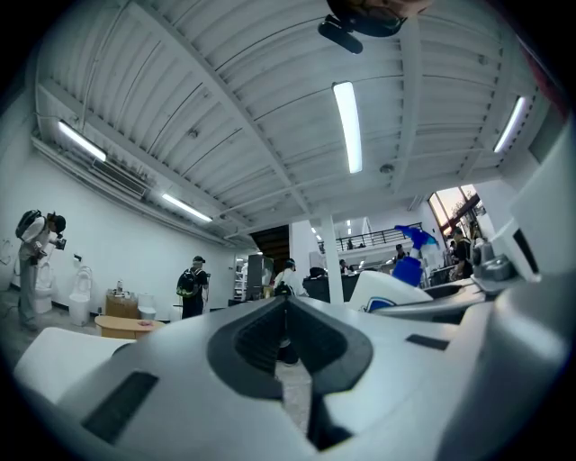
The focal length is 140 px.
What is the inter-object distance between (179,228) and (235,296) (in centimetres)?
323.3

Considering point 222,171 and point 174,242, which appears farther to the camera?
point 174,242

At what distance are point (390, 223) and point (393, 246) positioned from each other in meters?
1.207

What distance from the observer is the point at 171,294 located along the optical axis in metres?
2.599

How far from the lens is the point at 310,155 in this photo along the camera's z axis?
186.9 cm

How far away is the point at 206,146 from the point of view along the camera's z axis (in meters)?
1.602

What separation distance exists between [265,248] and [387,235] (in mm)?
6531

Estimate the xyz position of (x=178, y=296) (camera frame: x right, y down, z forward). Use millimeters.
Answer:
(-2826, 1750, 2754)

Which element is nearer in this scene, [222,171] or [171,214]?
[222,171]

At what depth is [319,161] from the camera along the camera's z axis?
1977 mm

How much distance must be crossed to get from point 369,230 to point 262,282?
6.149 metres

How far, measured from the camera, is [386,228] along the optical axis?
6.021 meters

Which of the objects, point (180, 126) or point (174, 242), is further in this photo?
point (174, 242)

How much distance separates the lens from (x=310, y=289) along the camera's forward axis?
266.1 cm

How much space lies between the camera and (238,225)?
3.787 metres

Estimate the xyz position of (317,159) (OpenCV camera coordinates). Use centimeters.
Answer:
(47.3, -109.5, 194.3)

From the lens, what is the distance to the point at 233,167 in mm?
2032
